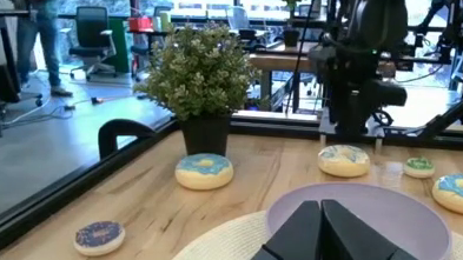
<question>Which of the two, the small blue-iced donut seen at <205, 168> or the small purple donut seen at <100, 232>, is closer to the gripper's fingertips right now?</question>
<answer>The small purple donut.</answer>
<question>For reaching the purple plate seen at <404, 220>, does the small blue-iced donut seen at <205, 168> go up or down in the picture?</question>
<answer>Down.</answer>
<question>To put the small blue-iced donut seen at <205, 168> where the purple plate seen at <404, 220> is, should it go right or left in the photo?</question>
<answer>Right.</answer>
